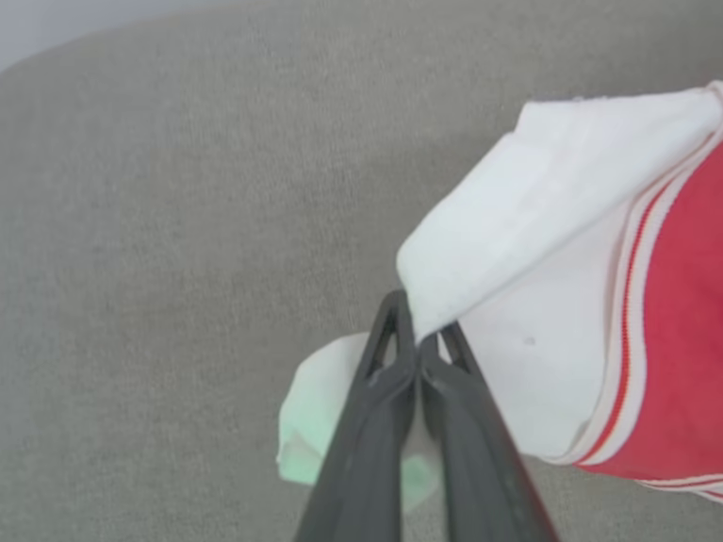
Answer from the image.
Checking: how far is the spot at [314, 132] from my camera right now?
The depth is 29.0cm.

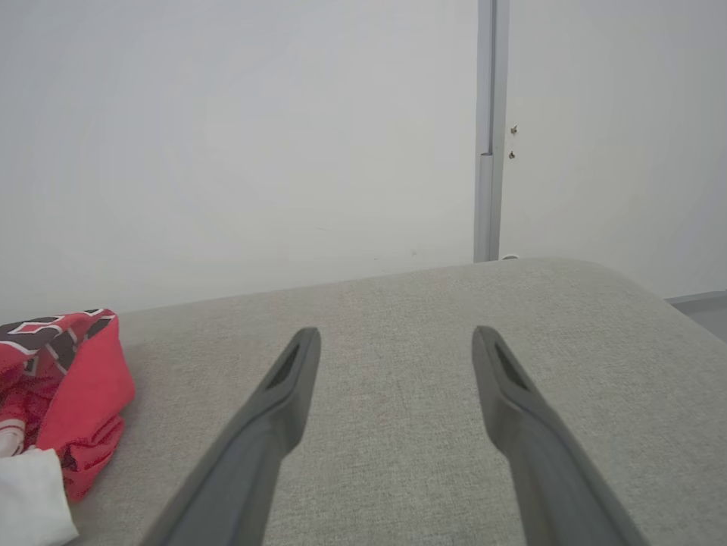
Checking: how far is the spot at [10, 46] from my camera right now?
The depth is 44.1cm.

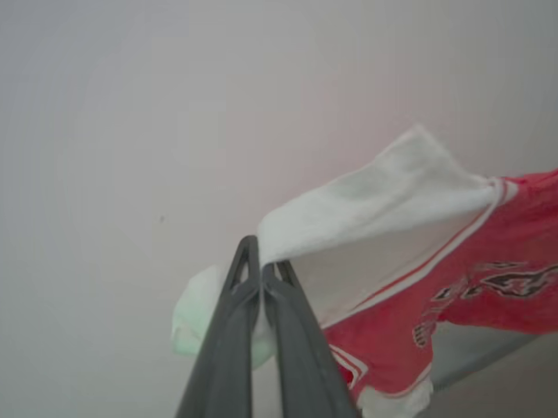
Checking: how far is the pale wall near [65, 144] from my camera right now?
The depth is 29.2cm.

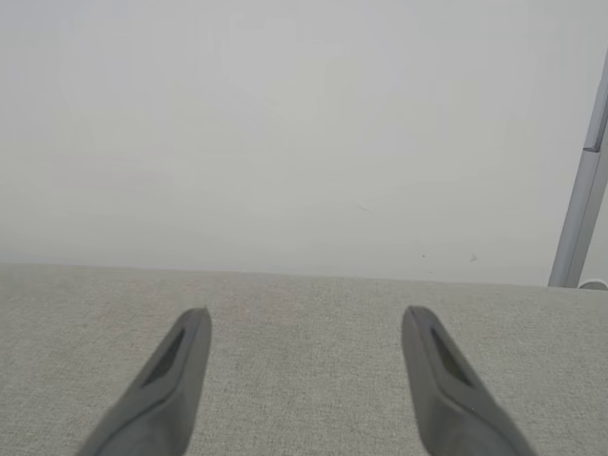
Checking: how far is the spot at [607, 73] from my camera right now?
The depth is 56.2cm.

